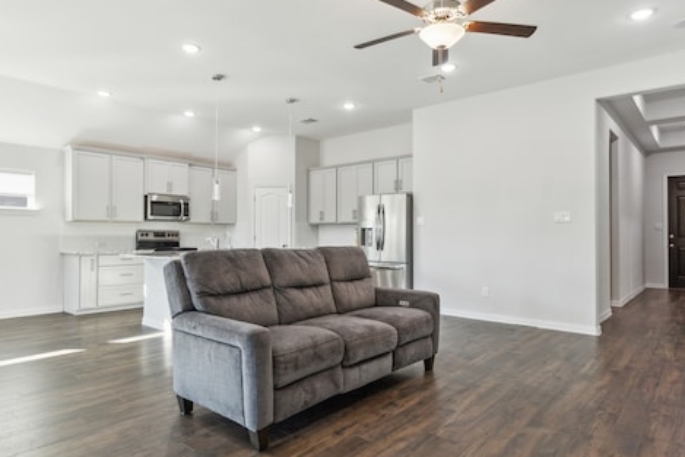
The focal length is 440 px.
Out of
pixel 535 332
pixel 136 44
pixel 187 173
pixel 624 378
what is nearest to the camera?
pixel 624 378

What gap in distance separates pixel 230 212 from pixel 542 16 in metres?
5.95

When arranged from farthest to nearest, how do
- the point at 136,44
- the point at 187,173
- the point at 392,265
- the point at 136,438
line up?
the point at 187,173, the point at 392,265, the point at 136,44, the point at 136,438

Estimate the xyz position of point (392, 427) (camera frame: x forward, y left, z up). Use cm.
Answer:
(252, -28, -114)

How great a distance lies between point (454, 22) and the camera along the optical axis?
2.80m

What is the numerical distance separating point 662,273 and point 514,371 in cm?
703

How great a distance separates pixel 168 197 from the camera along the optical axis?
701 centimetres

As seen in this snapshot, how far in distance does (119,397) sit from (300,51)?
10.8 feet

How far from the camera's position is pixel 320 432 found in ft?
8.02

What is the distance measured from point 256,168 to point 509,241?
4.58m

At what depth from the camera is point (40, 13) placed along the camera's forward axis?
3.37 meters

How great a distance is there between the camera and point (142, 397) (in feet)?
9.63

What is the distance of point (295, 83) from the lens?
5.09 meters

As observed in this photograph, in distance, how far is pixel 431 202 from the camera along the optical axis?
602 centimetres

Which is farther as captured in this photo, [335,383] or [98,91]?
[98,91]

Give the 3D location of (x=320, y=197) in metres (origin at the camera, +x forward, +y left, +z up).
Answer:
(7.71, 0.39, 0.54)

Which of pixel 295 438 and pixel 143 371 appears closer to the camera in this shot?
pixel 295 438

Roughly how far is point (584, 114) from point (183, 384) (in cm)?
478

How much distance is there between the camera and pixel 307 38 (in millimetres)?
3909

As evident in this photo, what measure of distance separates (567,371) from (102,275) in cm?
569

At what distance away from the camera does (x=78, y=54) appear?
4.18 metres

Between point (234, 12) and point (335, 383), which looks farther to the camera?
point (234, 12)

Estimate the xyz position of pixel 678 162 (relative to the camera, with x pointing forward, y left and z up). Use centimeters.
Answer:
(854, -638, 125)
